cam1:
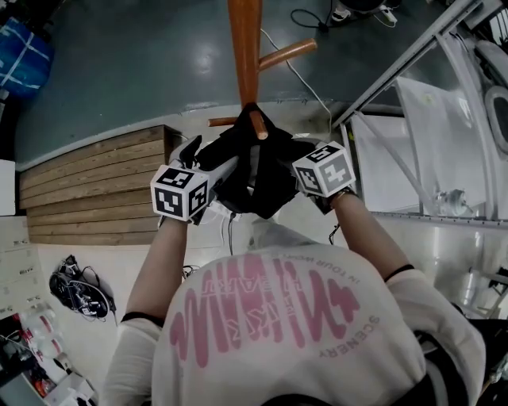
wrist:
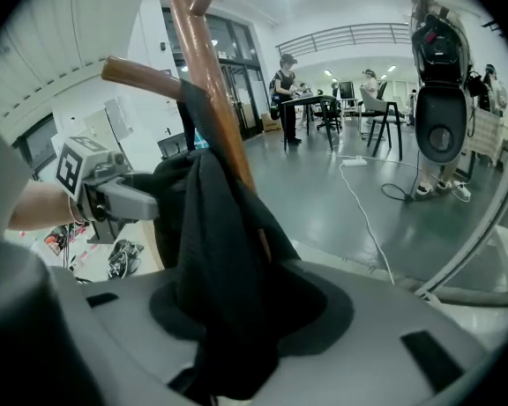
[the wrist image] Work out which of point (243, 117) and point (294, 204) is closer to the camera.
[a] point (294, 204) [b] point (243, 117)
[a]
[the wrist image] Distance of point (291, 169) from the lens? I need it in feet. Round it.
5 ft.
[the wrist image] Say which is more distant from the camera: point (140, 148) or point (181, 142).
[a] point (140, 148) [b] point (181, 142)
[b]
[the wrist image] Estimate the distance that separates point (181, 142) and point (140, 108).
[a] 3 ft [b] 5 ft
[a]
